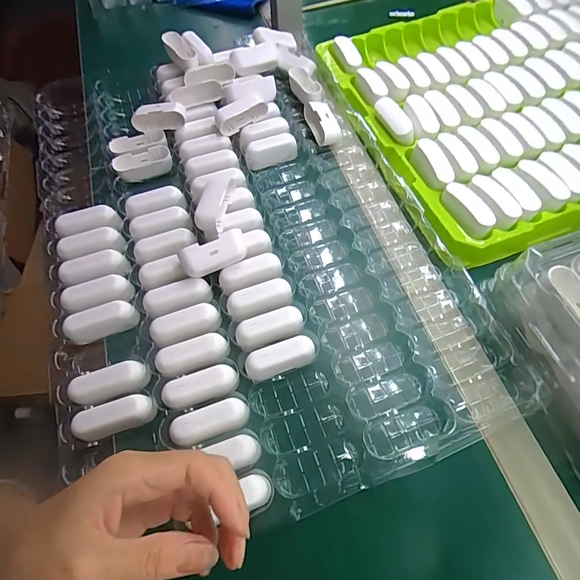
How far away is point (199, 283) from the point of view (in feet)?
1.168

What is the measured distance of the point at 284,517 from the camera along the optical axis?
27.3 cm

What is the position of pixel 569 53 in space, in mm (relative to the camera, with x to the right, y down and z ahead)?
(368, -311, 484)

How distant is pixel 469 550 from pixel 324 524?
15.4 centimetres

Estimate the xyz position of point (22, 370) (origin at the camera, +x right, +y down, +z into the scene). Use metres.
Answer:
(-0.596, 0.179, 0.817)

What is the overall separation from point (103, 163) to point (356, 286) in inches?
13.38

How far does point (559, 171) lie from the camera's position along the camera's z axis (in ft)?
1.325

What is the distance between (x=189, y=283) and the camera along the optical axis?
0.355m

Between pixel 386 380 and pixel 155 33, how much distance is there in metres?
0.700

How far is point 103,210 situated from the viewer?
0.398m

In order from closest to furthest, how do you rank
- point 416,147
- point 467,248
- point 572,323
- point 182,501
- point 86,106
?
point 182,501 → point 572,323 → point 467,248 → point 416,147 → point 86,106

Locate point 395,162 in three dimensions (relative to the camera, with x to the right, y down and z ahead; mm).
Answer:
(122, -148, 427)

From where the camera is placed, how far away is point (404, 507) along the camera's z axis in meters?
0.423

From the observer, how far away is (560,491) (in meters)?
0.295

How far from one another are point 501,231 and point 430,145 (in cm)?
12.7

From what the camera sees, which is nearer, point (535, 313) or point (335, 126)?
point (535, 313)

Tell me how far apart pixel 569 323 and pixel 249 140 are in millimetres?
375

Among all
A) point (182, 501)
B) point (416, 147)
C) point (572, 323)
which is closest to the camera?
point (182, 501)

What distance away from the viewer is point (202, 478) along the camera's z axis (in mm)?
196

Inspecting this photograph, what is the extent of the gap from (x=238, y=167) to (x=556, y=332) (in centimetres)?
35.4

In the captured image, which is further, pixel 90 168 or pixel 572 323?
pixel 90 168

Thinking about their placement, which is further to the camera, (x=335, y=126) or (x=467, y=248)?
(x=335, y=126)

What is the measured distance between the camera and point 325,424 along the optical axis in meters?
0.315
